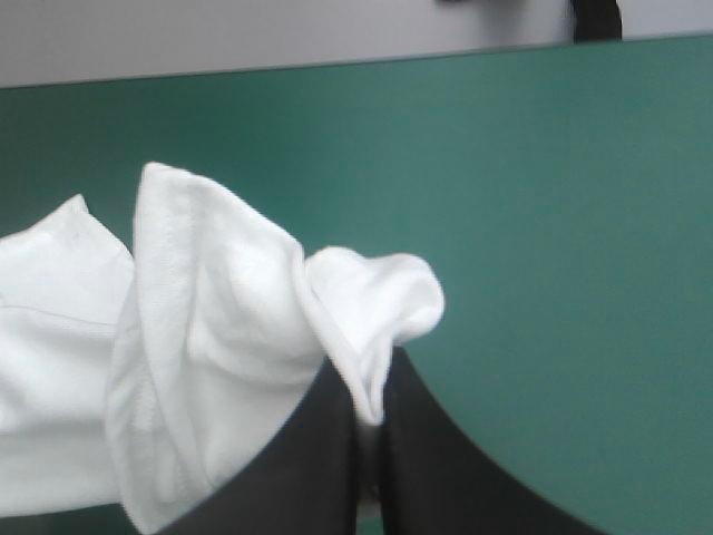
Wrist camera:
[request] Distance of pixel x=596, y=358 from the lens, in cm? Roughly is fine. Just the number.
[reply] 41
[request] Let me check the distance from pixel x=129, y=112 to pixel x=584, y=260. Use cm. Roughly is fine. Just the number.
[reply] 44
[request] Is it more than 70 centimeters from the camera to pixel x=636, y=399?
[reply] No.
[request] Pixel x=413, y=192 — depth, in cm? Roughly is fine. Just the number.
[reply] 47
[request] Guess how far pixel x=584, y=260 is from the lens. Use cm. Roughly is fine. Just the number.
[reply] 44
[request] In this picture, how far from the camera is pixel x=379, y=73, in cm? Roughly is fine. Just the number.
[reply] 52
